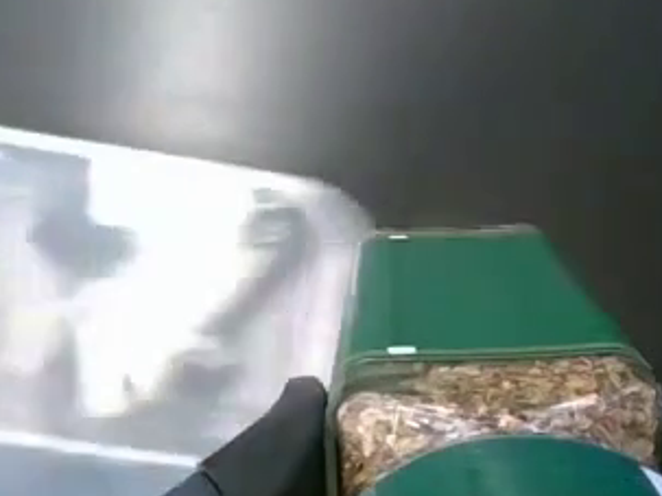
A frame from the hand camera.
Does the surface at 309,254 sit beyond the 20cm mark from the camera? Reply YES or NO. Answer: YES
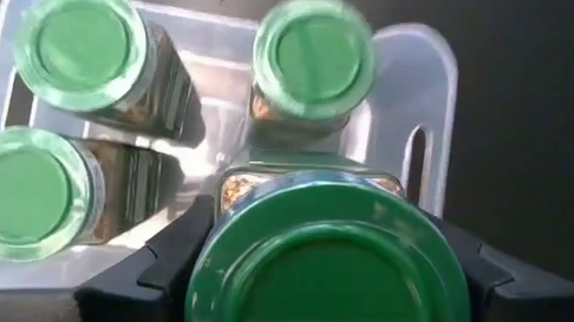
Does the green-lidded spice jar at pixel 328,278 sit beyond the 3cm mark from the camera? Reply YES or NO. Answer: YES
